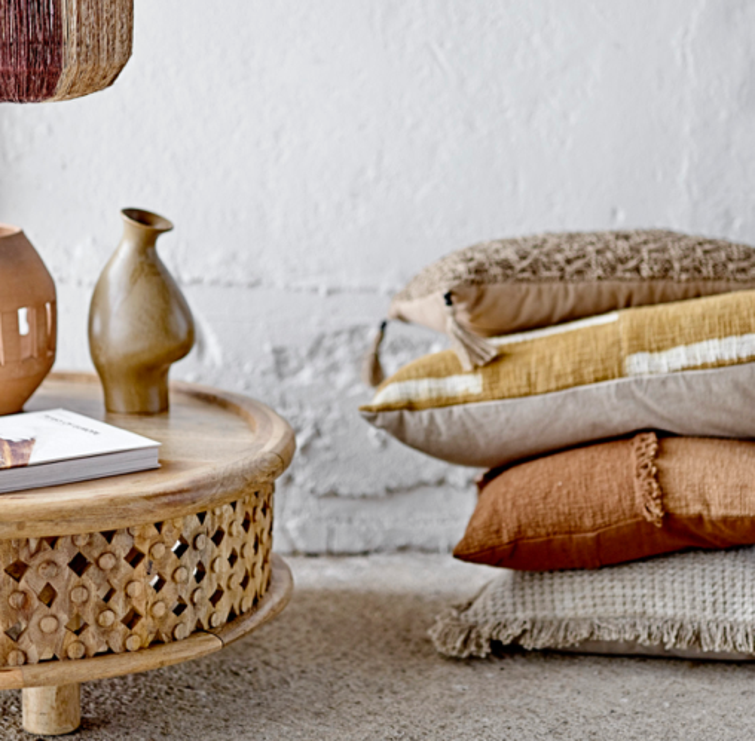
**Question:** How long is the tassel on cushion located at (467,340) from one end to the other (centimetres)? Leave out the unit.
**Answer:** 9.3

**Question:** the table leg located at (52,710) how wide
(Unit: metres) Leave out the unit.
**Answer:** 0.061

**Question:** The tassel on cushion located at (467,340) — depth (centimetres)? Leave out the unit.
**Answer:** 187.3

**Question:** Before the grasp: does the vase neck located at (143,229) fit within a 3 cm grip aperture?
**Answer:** no

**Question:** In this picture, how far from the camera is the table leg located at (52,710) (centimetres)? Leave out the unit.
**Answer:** 166.7

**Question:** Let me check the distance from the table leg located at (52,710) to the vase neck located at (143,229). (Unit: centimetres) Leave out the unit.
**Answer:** 54.1

